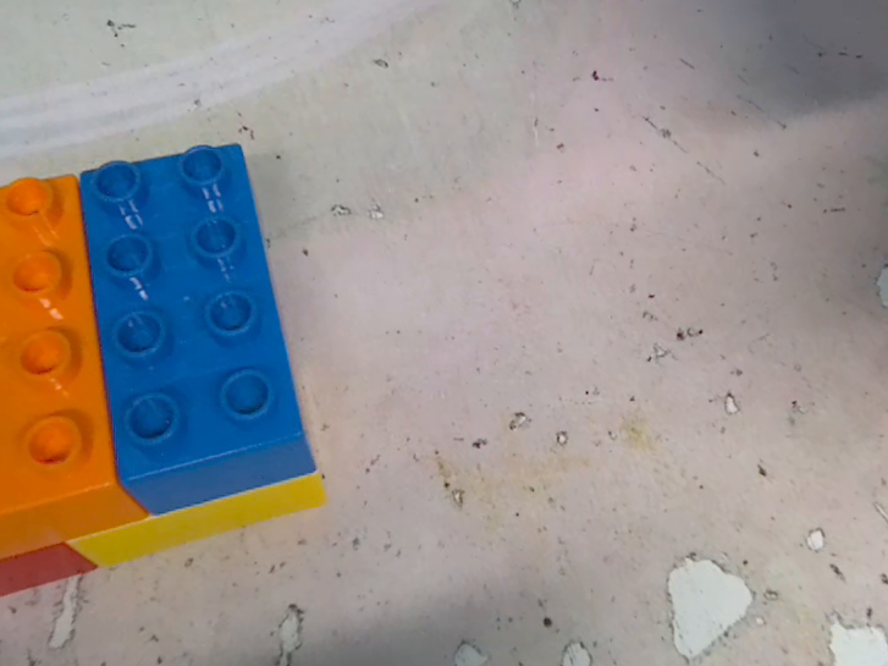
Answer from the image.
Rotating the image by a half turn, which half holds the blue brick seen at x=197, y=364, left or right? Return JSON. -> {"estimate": "right"}
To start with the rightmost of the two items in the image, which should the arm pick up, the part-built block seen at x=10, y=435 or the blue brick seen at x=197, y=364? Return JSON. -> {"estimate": "the blue brick"}
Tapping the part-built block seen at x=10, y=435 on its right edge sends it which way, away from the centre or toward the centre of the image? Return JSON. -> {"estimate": "away from the centre"}
